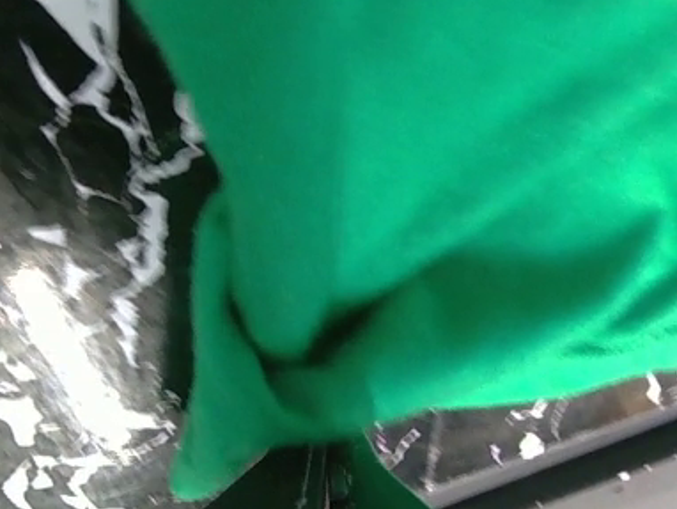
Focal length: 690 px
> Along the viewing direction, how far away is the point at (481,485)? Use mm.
Close to 211 millimetres.
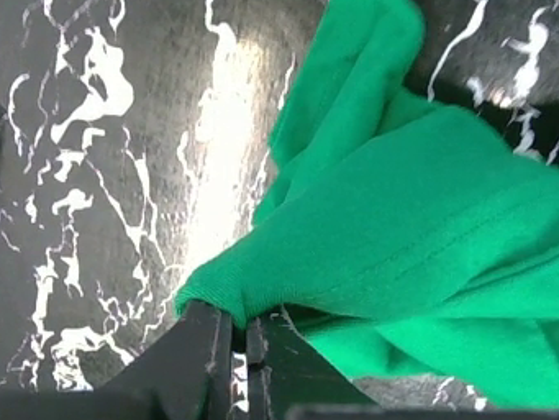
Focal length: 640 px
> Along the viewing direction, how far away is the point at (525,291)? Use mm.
Close to 220 millimetres.
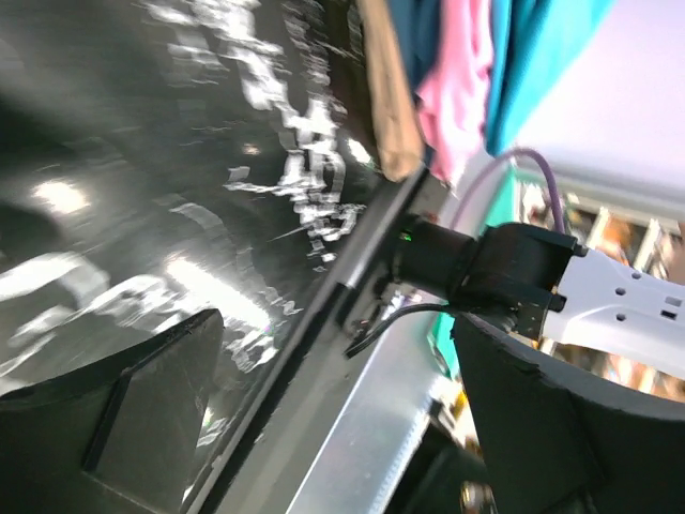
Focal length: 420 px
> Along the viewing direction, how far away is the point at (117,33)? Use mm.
Close to 149 millimetres.
